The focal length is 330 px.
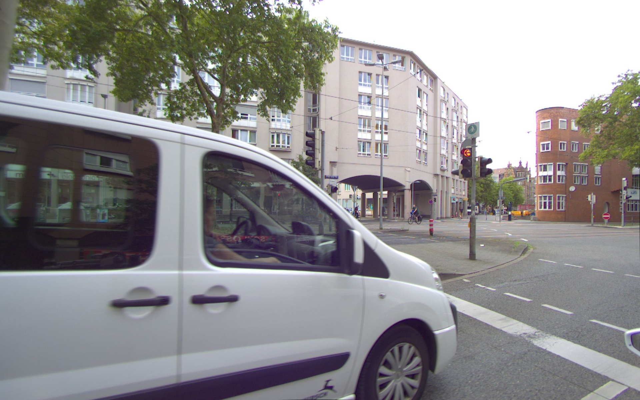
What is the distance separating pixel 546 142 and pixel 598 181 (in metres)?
12.5

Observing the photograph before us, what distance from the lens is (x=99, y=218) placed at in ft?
5.03

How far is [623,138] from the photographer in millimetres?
37612

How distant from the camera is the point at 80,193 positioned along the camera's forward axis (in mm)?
1437

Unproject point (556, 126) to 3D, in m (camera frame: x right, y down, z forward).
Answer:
(37.31, -11.59, 52.42)

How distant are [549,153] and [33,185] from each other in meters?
63.9

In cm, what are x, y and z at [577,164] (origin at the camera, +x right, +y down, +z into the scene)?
(4180, -597, 5384)

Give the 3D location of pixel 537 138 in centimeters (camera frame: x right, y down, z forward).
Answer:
(3530, -1011, 5376)

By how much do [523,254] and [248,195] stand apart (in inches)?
370

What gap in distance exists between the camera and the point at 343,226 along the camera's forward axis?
6.64ft

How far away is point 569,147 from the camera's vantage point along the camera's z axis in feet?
175

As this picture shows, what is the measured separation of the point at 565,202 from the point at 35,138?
65442 mm

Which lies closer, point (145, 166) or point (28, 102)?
point (28, 102)

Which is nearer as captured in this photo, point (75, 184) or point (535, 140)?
point (75, 184)

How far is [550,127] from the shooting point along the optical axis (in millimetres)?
52619

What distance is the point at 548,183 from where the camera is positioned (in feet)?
173

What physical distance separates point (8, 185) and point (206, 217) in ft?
2.45

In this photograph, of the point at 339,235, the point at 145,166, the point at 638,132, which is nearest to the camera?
the point at 145,166

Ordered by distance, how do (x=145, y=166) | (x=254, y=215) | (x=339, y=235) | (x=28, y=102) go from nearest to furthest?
(x=28, y=102) → (x=145, y=166) → (x=339, y=235) → (x=254, y=215)

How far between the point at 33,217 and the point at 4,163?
0.28 m

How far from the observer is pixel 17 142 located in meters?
1.30

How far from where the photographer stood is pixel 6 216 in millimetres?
1225

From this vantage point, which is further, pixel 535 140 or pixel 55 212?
pixel 535 140
